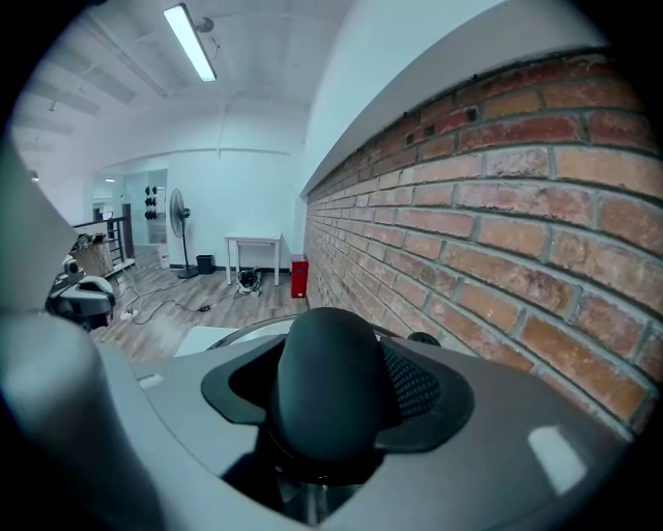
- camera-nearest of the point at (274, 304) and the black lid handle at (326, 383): black lid handle at (326, 383)
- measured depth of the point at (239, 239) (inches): 79.9
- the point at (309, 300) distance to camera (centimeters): 180.3
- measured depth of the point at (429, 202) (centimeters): 30.9
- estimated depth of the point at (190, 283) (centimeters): 190.9
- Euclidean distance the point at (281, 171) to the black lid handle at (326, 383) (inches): 113.2
